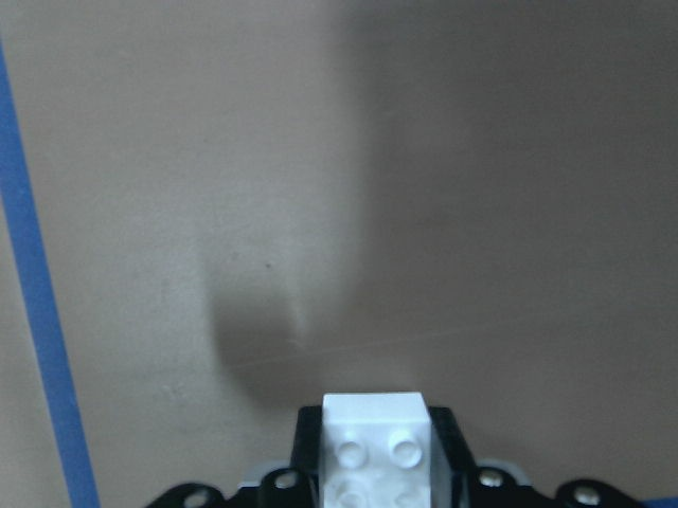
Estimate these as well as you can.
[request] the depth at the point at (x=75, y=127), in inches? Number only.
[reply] 6.3
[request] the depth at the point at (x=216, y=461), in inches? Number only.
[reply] 7.0
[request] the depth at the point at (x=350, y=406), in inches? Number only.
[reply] 5.9
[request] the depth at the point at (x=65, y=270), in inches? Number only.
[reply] 6.6
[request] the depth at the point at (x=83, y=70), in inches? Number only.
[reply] 6.2
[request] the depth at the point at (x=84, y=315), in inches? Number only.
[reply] 6.7
